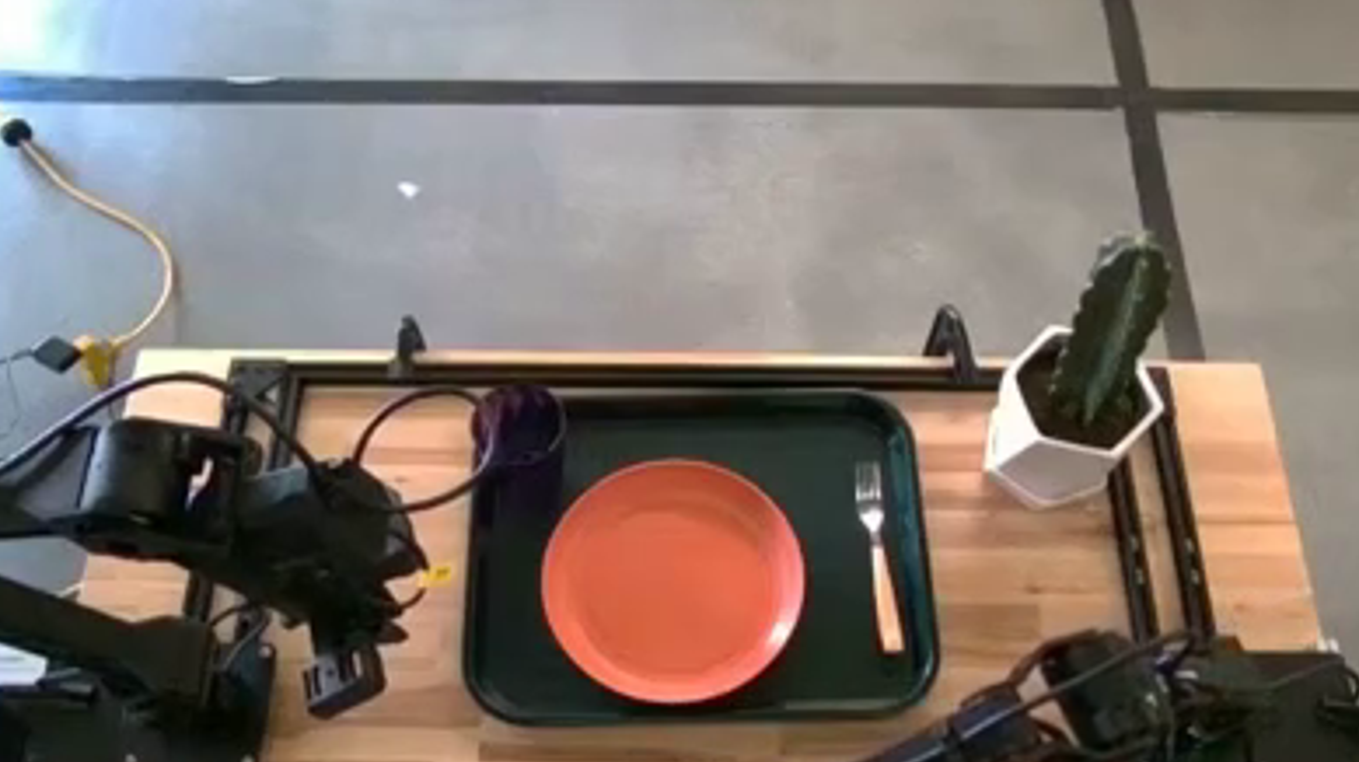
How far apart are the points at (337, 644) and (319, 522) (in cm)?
13.0
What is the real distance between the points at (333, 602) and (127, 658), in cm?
24.3
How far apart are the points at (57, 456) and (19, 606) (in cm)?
23.6
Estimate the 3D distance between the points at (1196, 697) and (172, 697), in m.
0.795
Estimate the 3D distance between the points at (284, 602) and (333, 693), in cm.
6.8
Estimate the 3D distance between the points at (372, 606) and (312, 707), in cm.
8.4
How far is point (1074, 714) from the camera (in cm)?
72.8
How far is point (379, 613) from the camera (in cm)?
77.6
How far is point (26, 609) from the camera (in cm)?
81.4
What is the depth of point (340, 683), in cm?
72.7
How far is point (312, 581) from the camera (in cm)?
73.2
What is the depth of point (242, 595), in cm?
72.7
